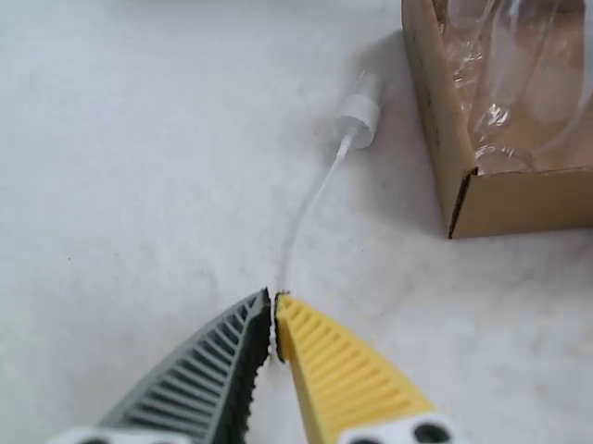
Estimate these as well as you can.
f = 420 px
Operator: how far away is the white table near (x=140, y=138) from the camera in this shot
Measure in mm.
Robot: 255 mm.
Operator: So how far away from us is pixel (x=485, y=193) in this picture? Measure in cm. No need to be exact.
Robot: 15 cm.
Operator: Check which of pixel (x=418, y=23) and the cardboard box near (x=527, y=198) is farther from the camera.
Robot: Pixel (x=418, y=23).
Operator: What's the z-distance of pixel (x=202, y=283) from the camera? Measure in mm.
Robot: 200 mm.
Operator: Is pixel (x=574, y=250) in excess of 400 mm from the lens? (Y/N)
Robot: N.
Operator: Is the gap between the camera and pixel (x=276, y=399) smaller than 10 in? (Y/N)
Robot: Y.
